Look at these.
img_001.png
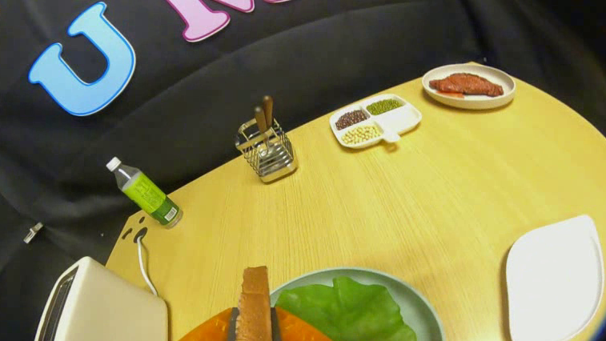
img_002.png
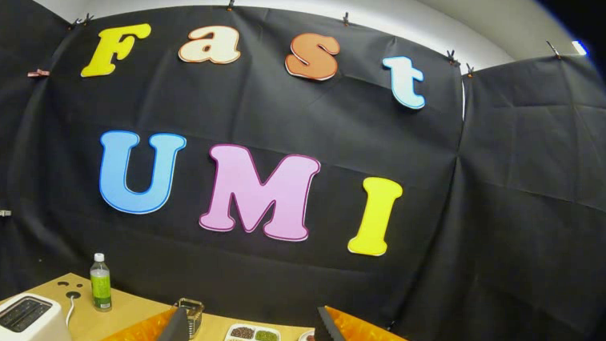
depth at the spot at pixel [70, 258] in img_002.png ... 66 centimeters
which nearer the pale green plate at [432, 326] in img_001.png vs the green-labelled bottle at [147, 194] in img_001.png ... the pale green plate
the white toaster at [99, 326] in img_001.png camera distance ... 16 centimeters
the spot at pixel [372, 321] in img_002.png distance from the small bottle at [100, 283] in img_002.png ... 96 centimeters
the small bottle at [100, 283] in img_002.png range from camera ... 51 centimeters
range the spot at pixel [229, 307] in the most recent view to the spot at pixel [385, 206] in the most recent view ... 67 centimeters
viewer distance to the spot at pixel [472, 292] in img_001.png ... 18 centimeters
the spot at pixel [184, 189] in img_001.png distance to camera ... 64 centimeters
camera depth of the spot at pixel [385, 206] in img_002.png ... 88 centimeters
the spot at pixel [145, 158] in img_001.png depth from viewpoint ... 64 centimeters
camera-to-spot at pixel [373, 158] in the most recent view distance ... 89 centimeters
